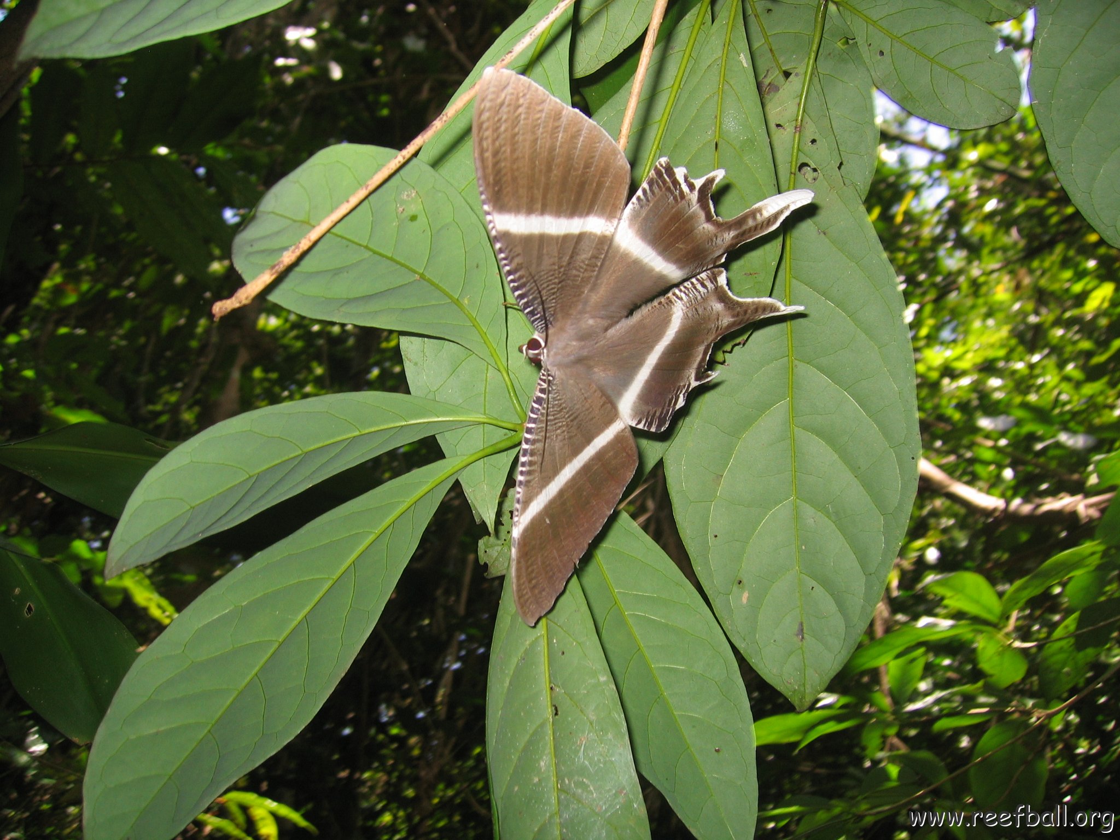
Please work out how wide the large green leaf at pixel (804, 440) is. Give it in centimeters. Use a full sentence. -> For the large green leaf at pixel (804, 440), the width is 5.8 centimeters.
Give me the range from the camera to the large green leaf at pixel (804, 440). Give it in centimeters. Use a full sentence. -> The large green leaf at pixel (804, 440) lies at roughly 23.7 centimeters from the camera.
Roughly how long would you say the large green leaf at pixel (804, 440) is (centimeters)? Use a full sentence. -> The object referred to as the large green leaf at pixel (804, 440) is roughly 15.2 centimeters long.
